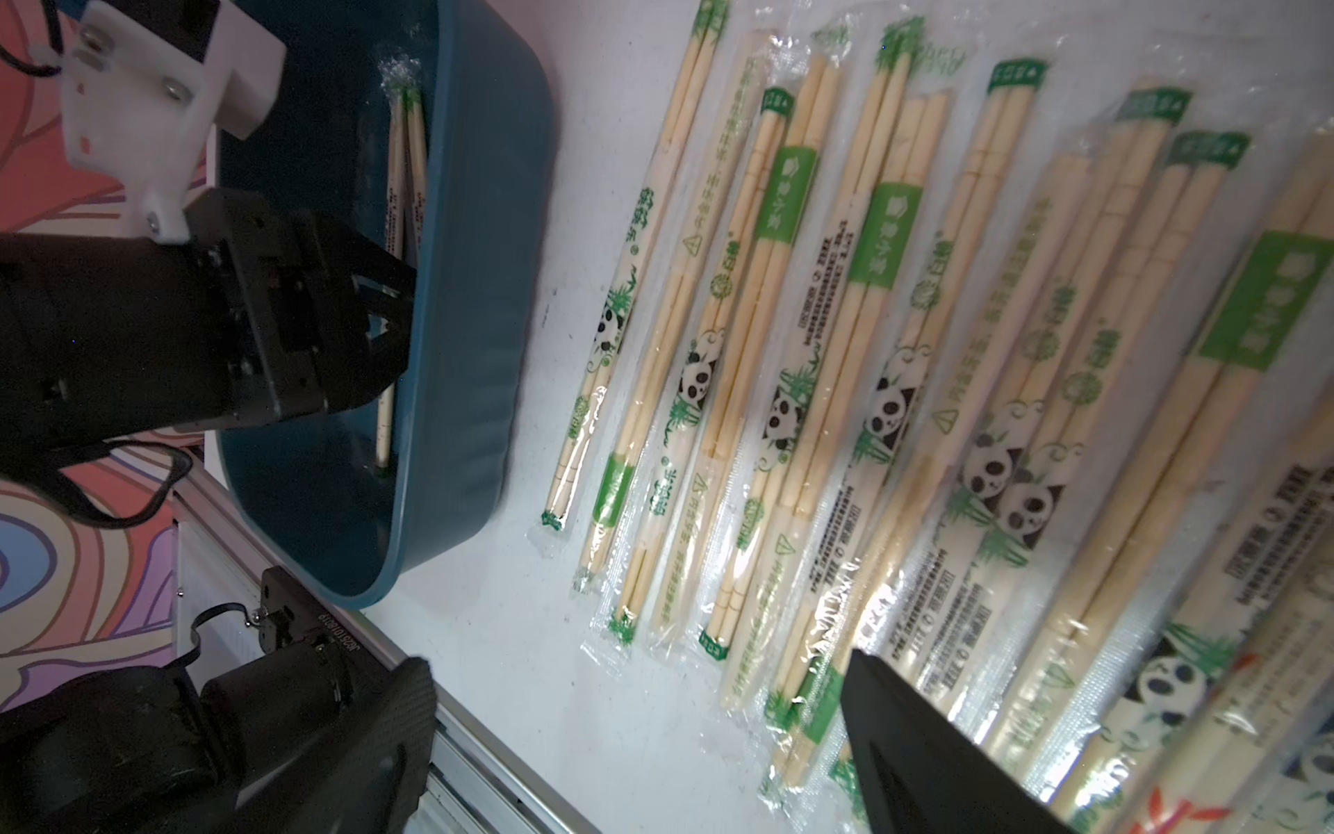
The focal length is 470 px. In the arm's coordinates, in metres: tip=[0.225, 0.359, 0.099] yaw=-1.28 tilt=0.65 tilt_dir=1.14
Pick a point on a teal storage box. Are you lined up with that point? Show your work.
Teal storage box: at (349, 525)
Where the gripper would land if it went straight down: (768, 557)
Offset right in the picture ≈ -0.214 m
Offset up in the picture ≈ -0.012 m (measured parallel to the ground, though from here the point appears above the landing spot)
Picture right, in the arm's axes = (cos(yaw), sin(yaw)) = (cos(-1.28), sin(-1.28)) = (0.287, -0.958)
Picture up, in the arm's axes = (-sin(yaw), cos(yaw)) = (0.958, 0.287)
Move = offset right × picture right + offset up × picture up = -0.214 × (0.287, -0.958) + (-0.012) × (0.958, 0.287) = (-0.073, 0.202) m
Target = tip + move = (0.225, 0.359) + (-0.073, 0.202) = (0.152, 0.561) m
Distance to move = √((-0.073)² + 0.202²) = 0.215 m
Lined up (within 0.02 m)? 0.215 ≥ 0.02, so no
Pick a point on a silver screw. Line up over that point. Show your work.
Silver screw: at (174, 88)
Where the gripper would land if it went straight down: (768, 557)
Offset right in the picture ≈ -0.161 m
Offset up in the picture ≈ 0.143 m
Picture right, in the arm's axes = (cos(yaw), sin(yaw)) = (cos(-1.28), sin(-1.28)) = (0.287, -0.958)
Picture up, in the arm's axes = (-sin(yaw), cos(yaw)) = (0.958, 0.287)
Move = offset right × picture right + offset up × picture up = -0.161 × (0.287, -0.958) + 0.143 × (0.958, 0.287) = (0.091, 0.195) m
Target = tip + move = (0.225, 0.359) + (0.091, 0.195) = (0.316, 0.554) m
Distance to move = √(0.091² + 0.195²) = 0.215 m
Already lined up (within 0.02 m)? 0.215 ≥ 0.02, so no
